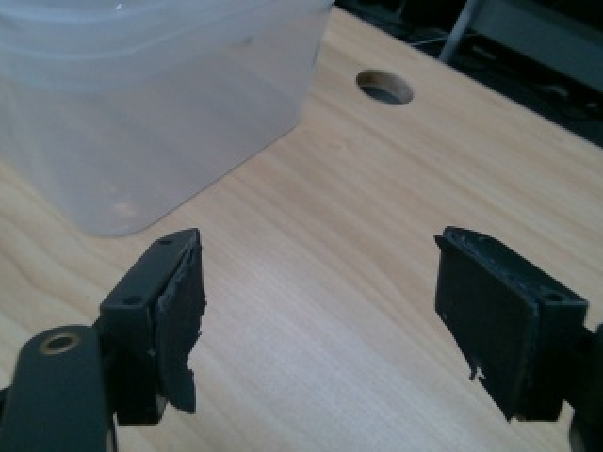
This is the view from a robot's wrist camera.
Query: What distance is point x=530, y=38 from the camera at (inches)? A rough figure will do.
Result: 54
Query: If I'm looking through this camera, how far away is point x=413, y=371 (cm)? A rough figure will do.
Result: 19
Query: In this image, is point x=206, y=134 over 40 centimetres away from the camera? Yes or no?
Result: No.
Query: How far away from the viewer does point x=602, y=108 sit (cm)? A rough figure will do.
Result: 169
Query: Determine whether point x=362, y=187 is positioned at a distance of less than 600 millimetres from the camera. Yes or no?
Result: Yes.
